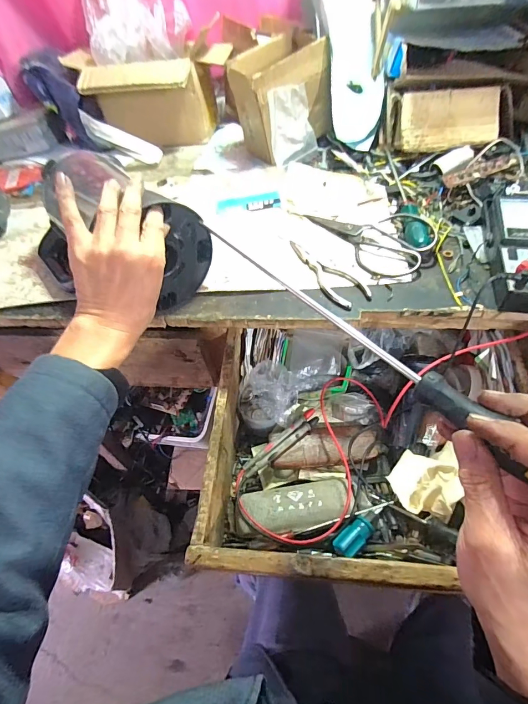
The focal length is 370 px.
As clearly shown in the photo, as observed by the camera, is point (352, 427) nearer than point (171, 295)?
No

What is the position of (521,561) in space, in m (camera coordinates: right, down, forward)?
(0.142, 0.115, 0.205)

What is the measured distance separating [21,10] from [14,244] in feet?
1.643

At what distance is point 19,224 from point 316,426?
63.2 centimetres

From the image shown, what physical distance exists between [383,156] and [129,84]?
46.3 centimetres

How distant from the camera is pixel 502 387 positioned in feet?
1.529

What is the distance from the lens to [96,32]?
0.659 m

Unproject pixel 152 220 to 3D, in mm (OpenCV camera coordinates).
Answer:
(-115, -136, 384)

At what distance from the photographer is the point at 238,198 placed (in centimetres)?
63.5

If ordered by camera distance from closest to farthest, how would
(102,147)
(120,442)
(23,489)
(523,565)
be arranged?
(523,565), (23,489), (102,147), (120,442)

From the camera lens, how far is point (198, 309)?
480 mm

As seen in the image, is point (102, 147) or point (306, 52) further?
point (102, 147)

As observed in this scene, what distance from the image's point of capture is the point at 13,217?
0.686m

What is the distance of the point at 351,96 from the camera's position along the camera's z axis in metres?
0.787

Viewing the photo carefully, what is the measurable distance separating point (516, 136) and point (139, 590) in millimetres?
1265

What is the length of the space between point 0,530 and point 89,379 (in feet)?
0.412

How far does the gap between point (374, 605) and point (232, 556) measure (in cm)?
71.5

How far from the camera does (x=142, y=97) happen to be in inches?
27.14

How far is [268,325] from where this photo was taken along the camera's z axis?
18.20 inches

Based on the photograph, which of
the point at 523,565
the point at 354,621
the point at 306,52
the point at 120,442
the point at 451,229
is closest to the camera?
the point at 523,565

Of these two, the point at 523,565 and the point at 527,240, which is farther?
the point at 527,240

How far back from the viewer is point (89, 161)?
0.501 meters

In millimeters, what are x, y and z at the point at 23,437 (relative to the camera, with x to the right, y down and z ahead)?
(-188, 67, 291)
